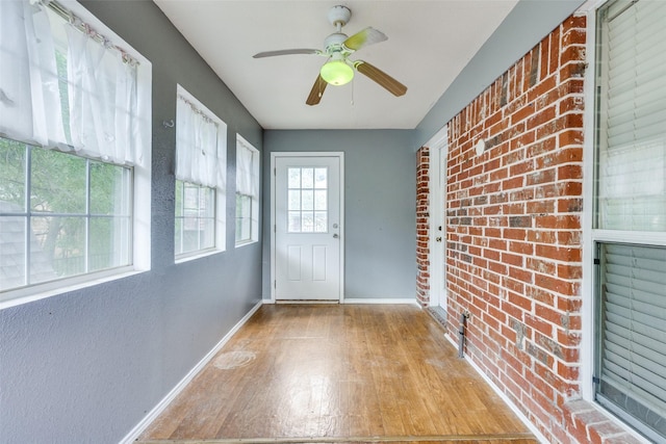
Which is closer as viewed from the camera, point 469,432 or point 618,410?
point 618,410

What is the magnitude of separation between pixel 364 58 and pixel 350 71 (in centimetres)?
61

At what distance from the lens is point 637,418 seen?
1177 mm

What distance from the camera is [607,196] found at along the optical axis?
1.28 m

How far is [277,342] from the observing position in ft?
8.95

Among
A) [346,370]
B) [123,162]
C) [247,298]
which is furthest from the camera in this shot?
[247,298]

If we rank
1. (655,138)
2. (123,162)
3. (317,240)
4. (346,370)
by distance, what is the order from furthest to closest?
(317,240), (346,370), (123,162), (655,138)

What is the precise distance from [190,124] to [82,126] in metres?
0.98

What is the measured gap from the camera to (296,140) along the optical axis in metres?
4.04

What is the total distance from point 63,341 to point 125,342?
336 millimetres

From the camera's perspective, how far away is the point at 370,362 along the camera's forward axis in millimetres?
2355

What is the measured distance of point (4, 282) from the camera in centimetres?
104

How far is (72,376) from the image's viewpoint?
1.21 m

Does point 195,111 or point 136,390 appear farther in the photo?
point 195,111

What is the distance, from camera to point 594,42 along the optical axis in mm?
1313

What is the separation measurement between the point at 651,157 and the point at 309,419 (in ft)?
6.43

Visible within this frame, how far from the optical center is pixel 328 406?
1.81 meters

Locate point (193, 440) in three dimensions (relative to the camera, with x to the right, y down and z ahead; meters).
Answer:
(-0.71, 1.12, 1.54)

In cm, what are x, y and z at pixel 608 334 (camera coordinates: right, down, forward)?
(118, 48, 129)

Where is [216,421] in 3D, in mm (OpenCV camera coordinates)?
(-644, 1109, 1678)

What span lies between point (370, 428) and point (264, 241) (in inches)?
111

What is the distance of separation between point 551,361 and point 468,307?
909mm

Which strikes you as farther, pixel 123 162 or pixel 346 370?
pixel 346 370
